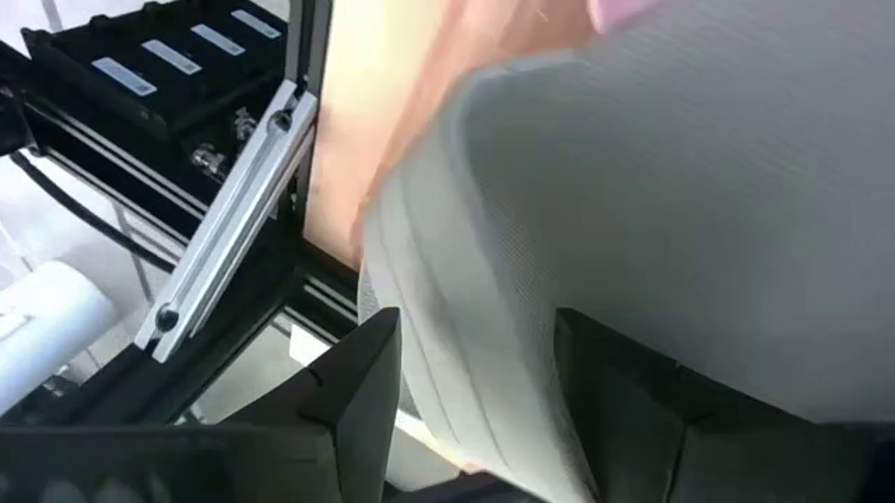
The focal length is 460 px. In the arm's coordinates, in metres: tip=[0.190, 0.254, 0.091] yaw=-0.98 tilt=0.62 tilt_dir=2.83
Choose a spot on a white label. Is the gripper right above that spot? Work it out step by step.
White label: at (109, 67)
Where the gripper would land: (491, 325)
Error right in the picture ~ -0.316 m
Error up in the picture ~ -0.020 m (measured in the arm's xy plane; from this camera angle, the point appears above the landing spot)
Picture right, in the arm's axes = (cos(yaw), sin(yaw)) = (cos(-0.98), sin(-0.98)) = (0.557, -0.830)
Picture up, in the arm's axes = (-sin(yaw), cos(yaw)) = (0.830, 0.557)
Move = error right * picture right + error up * picture up = -0.316 * (0.557, -0.830) + (-0.020) * (0.830, 0.557) = (-0.193, 0.251) m
Target = tip + move = (0.190, 0.254) + (-0.193, 0.251) = (-0.003, 0.505) m
Length of the move = sqrt((-0.193)**2 + 0.251**2) = 0.317 m
Lined up (within 0.02 m)? 0.317 >= 0.02, so no
